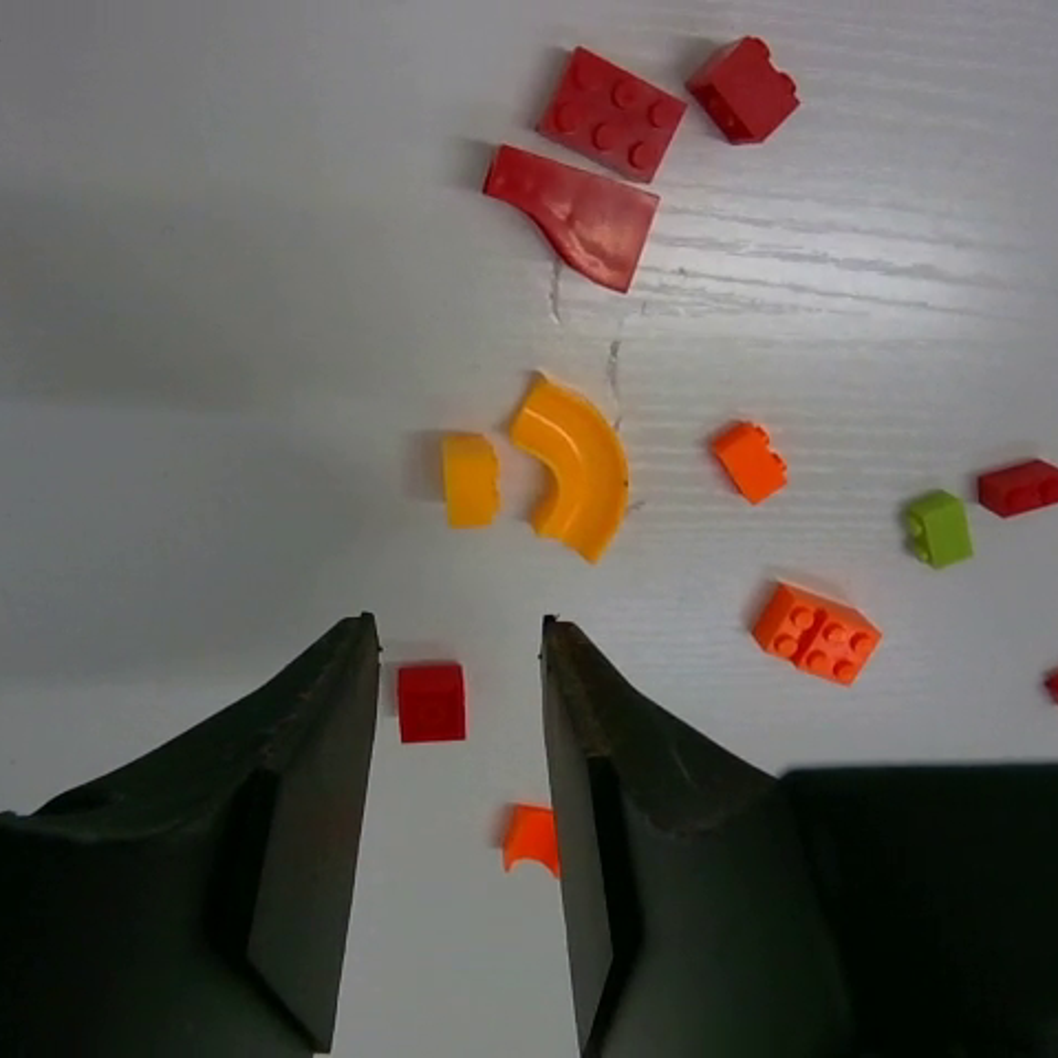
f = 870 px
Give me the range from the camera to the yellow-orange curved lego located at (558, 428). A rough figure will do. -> roughly 19 centimetres
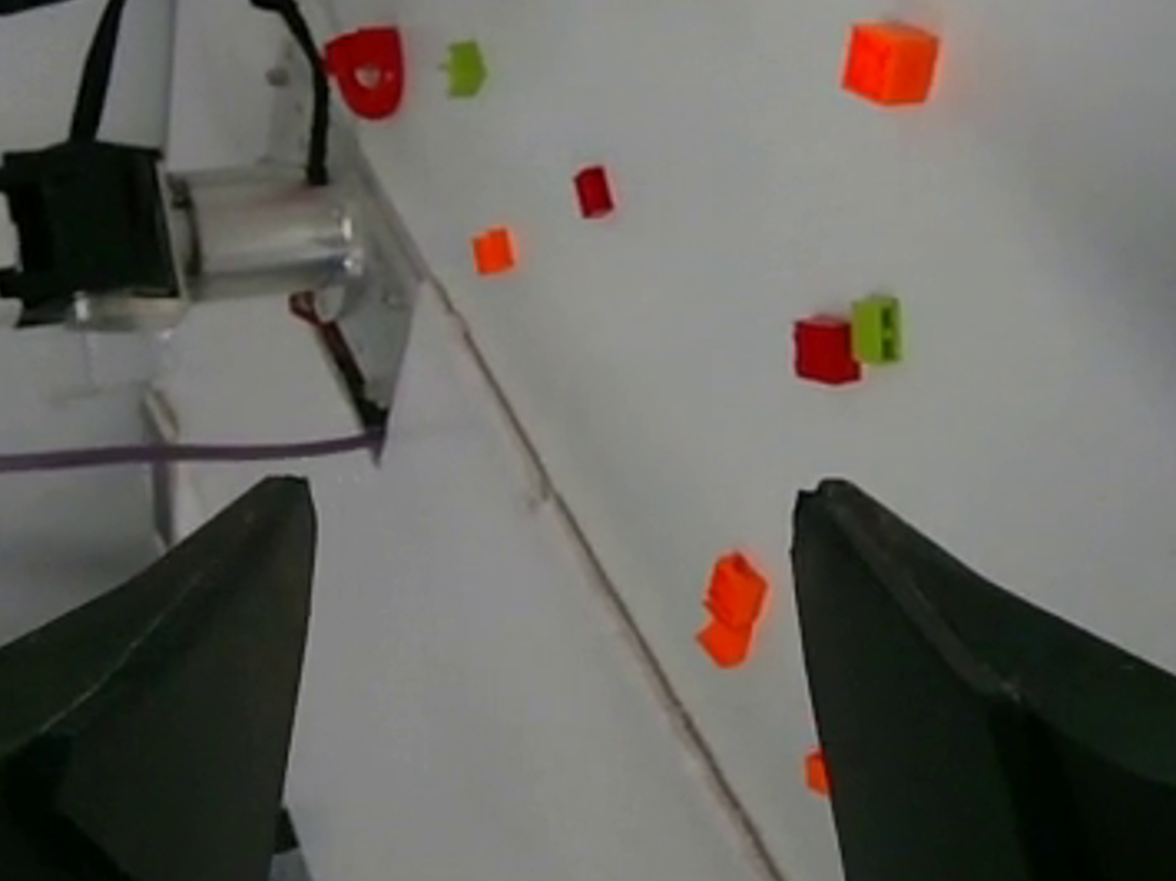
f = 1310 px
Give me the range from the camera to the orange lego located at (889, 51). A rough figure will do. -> roughly 30 centimetres
